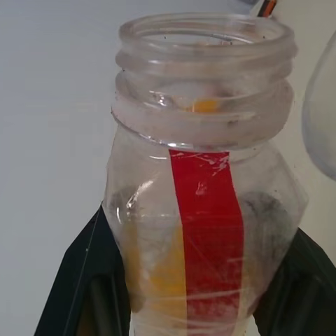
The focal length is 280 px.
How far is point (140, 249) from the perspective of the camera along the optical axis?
0.203 feet

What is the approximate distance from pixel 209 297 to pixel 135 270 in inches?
0.72

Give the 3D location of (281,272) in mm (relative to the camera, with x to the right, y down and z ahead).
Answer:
(27, 25, 66)

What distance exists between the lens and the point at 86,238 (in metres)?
0.066

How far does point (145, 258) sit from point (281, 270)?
3.3cm

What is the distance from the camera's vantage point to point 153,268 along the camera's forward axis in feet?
0.204

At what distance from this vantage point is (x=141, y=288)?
0.066 meters

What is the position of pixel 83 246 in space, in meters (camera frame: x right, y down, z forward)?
(-0.020, 0.019, 0.064)

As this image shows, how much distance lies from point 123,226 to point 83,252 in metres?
0.011

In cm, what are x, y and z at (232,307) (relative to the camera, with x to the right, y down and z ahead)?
(1.5, 3.4, 6.7)

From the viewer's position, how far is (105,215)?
2.79 inches

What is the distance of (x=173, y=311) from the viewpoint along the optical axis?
0.221 feet

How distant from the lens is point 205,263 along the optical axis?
6.0 centimetres

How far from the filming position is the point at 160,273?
0.203 feet

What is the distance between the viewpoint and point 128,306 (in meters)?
0.070

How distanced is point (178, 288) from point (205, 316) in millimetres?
12
